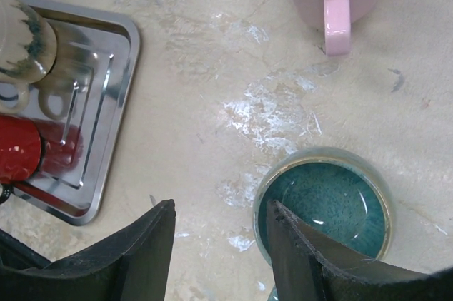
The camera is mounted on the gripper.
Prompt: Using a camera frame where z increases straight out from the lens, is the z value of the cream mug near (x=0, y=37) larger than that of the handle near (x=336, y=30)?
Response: yes

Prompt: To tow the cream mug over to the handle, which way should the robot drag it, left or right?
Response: right

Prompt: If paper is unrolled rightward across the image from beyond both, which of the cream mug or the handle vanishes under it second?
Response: the handle

